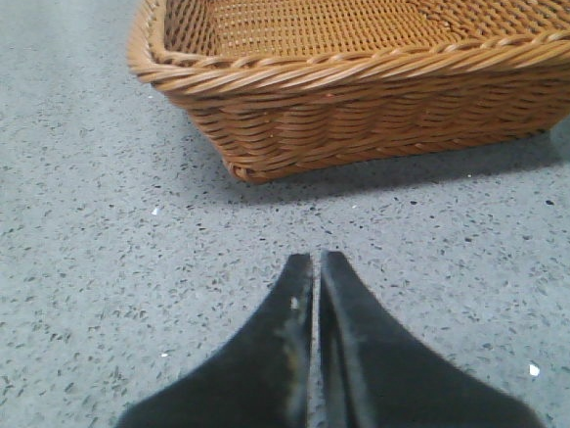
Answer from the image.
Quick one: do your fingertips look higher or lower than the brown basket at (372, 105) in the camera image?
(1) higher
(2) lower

(2)

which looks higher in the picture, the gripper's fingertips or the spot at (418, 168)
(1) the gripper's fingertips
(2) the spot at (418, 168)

(2)

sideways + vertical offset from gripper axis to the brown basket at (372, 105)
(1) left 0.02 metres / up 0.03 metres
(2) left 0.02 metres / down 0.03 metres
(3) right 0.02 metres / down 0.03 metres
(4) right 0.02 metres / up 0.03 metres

(4)

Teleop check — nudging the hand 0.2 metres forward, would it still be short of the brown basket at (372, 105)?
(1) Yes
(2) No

(2)

